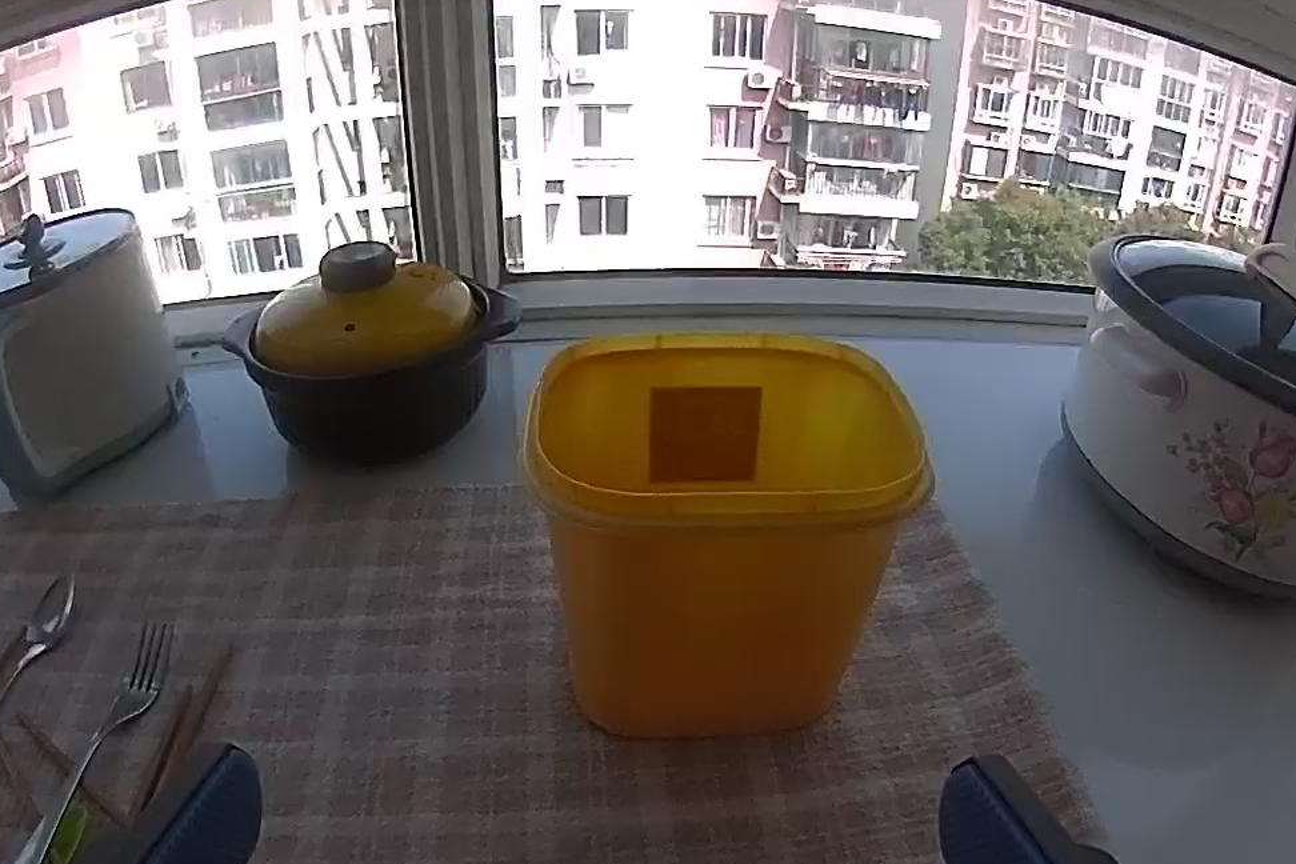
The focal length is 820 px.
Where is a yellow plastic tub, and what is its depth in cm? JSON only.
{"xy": [671, 434], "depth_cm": 36.1}
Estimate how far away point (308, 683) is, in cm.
37.2
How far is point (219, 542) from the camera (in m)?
0.449
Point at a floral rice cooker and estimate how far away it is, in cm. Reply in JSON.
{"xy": [1250, 428], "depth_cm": 33.6}
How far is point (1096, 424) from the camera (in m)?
0.444
